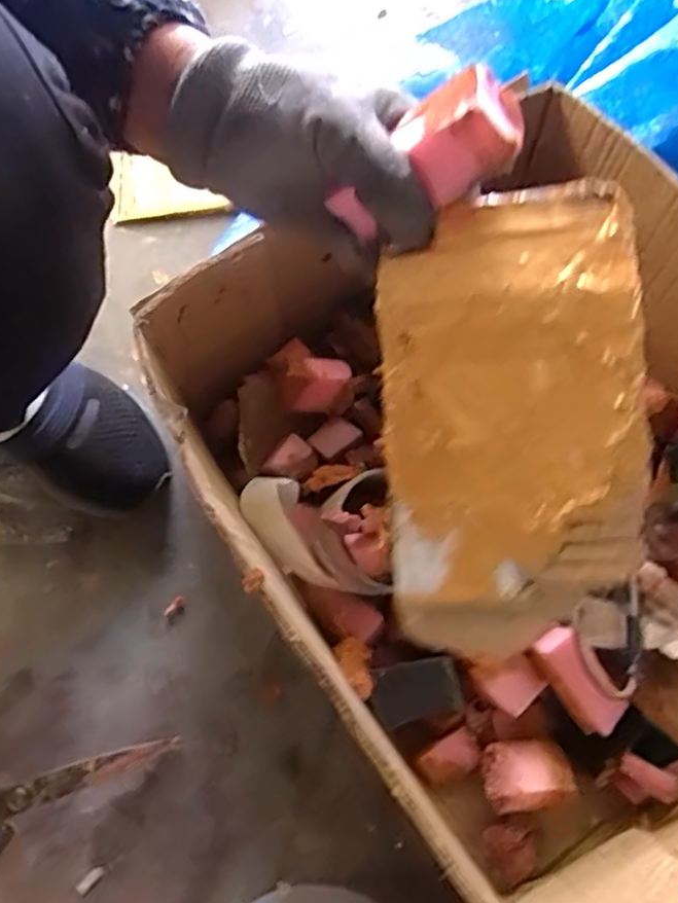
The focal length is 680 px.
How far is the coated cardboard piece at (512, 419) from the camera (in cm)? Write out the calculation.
Edges: (501, 192), (530, 644)
Physical size: about 19.2 cm
Apparent size = sqrt((530 - 501)^2 + (644 - 192)^2) = 453 px
Depth = focal length * physical size / apparent size = 680 * 19.2 / 453 = 28.8 cm
